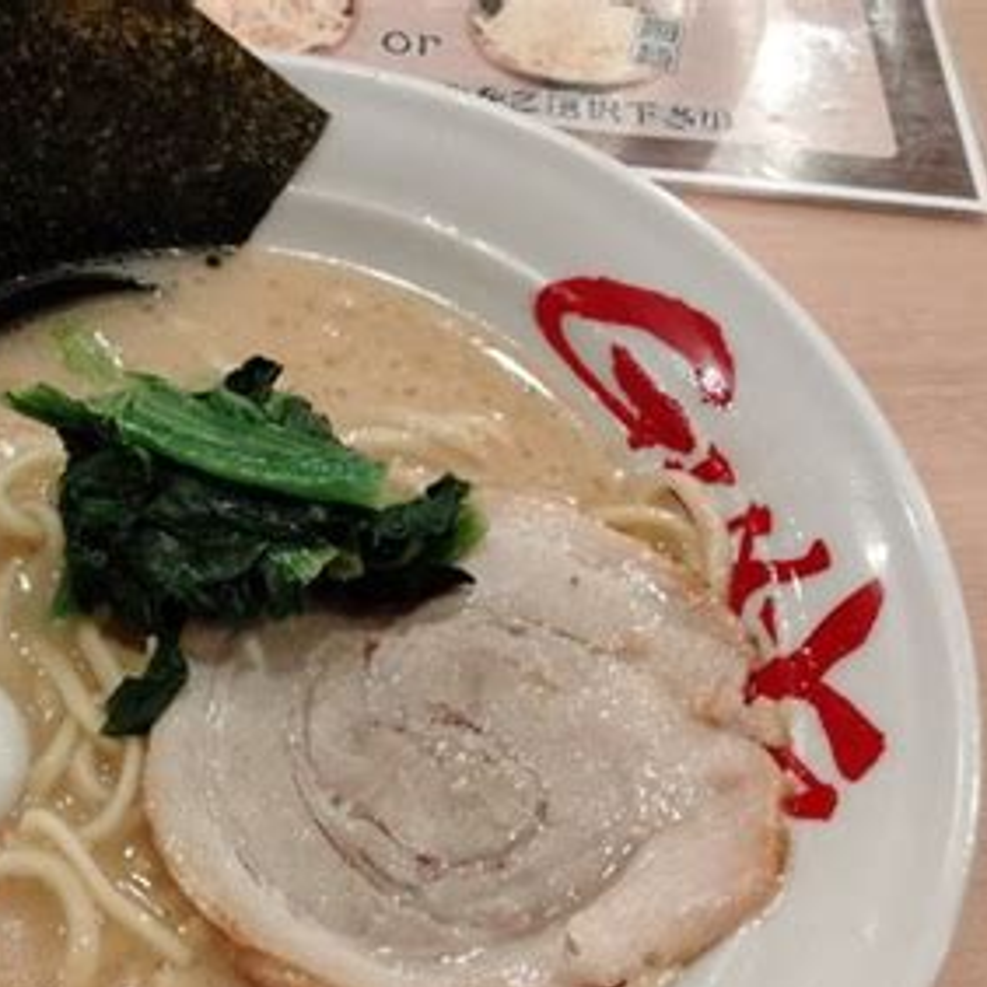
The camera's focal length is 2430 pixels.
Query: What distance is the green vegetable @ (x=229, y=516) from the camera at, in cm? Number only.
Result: 36.9
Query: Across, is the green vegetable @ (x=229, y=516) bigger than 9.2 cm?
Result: no
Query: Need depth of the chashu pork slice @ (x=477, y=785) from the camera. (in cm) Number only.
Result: 36.5
